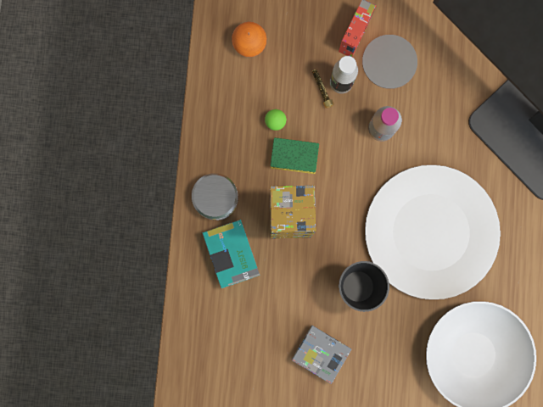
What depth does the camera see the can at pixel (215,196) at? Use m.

1.56 m

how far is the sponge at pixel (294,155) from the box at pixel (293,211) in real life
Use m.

0.20 m

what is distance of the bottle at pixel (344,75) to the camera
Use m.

1.51 m

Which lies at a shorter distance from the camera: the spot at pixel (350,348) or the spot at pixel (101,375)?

the spot at pixel (350,348)

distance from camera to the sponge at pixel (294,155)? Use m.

1.58 m

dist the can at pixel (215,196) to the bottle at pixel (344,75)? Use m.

0.32 m

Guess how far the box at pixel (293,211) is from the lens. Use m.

1.41 m

